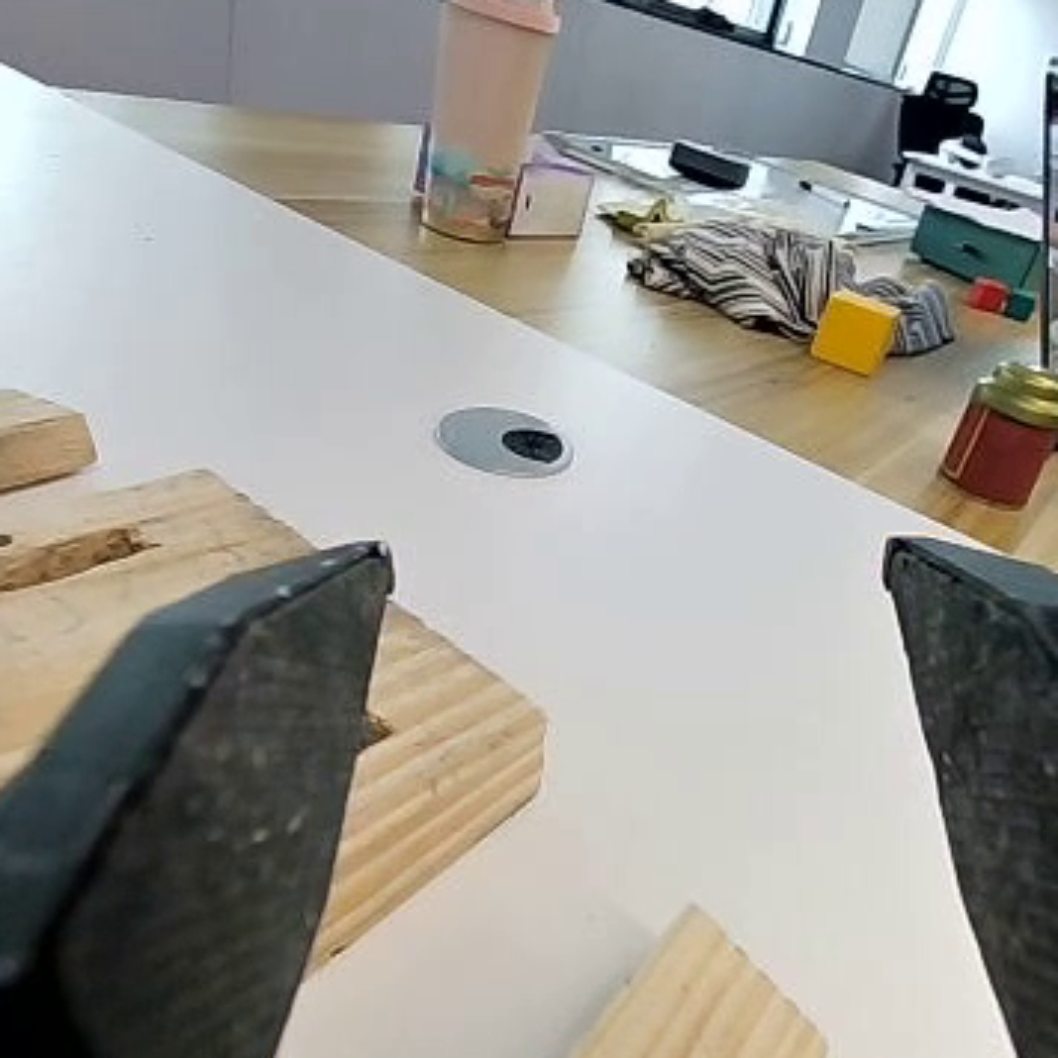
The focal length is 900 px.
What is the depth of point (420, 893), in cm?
18.9
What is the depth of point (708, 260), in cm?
70.8
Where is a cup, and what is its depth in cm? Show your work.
Pixel: (497, 16)
Opposite edges: (435, 91), (533, 116)
Apparent size = √((533 - 435)² + (116 - 91)²) = 101 px
Actual size ≈ 7.1 cm
Distance = focal length · actual size / apparent size = 900 · 7.1 / 101 = 63.3 cm
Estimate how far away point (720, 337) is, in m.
0.63
